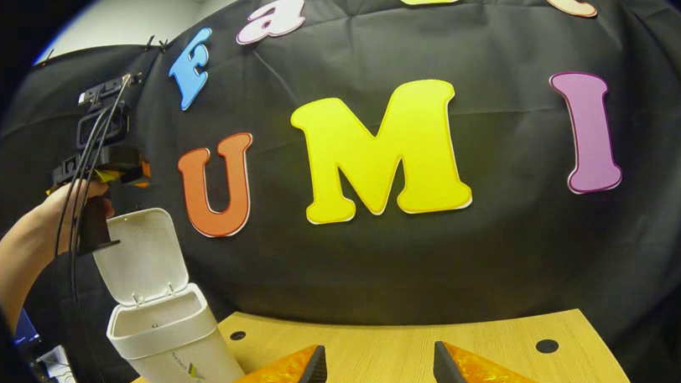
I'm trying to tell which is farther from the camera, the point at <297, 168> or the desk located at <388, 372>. The point at <297, 168>.
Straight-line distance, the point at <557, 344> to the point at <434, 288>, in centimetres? 36.2 centimetres.
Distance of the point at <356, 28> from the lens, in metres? 0.580 metres.
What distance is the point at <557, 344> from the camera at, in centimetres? 36.5 centimetres.
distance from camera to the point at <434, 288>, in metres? 0.563 metres.
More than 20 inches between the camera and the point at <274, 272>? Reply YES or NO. YES.
